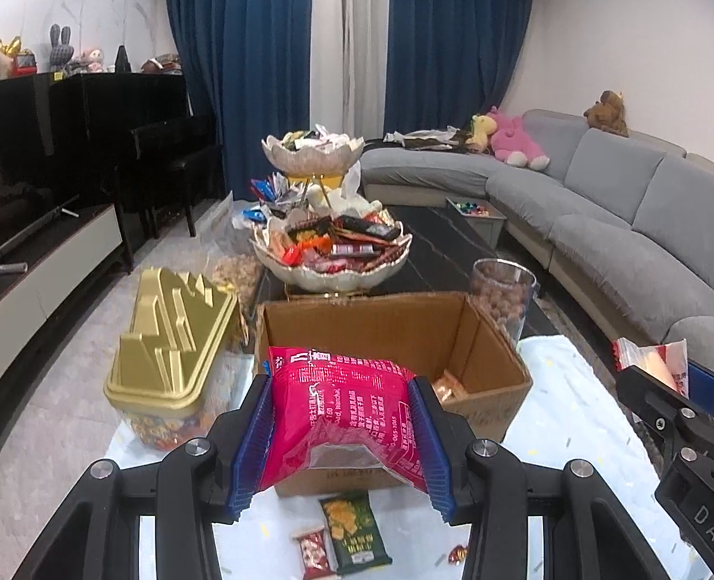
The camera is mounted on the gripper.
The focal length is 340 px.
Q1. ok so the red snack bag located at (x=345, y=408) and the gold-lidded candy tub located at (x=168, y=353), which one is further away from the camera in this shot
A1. gold-lidded candy tub

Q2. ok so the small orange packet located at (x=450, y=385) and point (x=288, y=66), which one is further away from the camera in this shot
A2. point (x=288, y=66)

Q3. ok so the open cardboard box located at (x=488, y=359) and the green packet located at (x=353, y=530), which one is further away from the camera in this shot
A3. open cardboard box

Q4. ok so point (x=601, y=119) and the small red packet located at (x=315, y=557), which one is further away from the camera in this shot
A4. point (x=601, y=119)

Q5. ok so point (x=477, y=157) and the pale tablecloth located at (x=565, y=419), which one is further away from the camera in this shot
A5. point (x=477, y=157)

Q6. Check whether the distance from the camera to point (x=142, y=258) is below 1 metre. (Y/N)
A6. N

